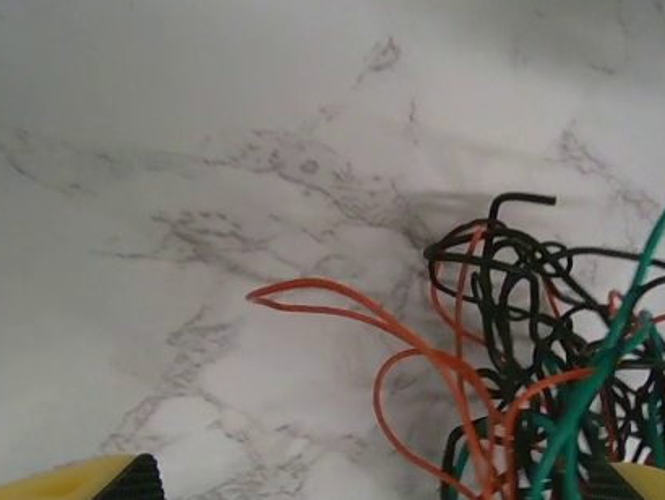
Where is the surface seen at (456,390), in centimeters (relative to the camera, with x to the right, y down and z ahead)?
(4.0, 4.5, 19.9)

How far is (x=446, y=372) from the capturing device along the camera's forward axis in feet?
0.647

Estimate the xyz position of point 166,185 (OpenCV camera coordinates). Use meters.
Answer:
(-0.042, -0.016, 0.165)

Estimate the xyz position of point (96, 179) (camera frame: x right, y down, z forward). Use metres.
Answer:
(-0.057, -0.017, 0.158)

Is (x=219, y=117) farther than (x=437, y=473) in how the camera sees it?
No

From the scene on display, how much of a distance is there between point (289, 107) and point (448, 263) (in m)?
0.072

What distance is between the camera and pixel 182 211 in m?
0.167

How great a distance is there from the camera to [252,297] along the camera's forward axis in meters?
0.176

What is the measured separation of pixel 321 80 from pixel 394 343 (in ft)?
0.270

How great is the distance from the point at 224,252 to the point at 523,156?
4.60 inches

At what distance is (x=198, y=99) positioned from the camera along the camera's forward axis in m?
0.170

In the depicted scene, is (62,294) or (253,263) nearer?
(62,294)

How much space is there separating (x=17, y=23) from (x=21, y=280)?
58mm

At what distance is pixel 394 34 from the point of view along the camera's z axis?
20.1 centimetres

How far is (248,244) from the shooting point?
0.577 feet

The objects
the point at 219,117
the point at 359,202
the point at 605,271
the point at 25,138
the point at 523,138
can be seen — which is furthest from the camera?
the point at 605,271

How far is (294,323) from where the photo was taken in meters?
0.182

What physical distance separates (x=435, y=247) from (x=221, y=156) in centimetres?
7.5

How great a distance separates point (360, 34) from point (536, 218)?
91mm

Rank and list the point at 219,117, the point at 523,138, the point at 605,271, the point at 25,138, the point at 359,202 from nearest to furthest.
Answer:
the point at 25,138 → the point at 219,117 → the point at 359,202 → the point at 523,138 → the point at 605,271

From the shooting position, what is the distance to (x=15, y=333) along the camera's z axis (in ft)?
0.484

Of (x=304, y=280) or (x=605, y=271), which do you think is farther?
(x=605, y=271)

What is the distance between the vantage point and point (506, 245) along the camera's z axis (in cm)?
21.1
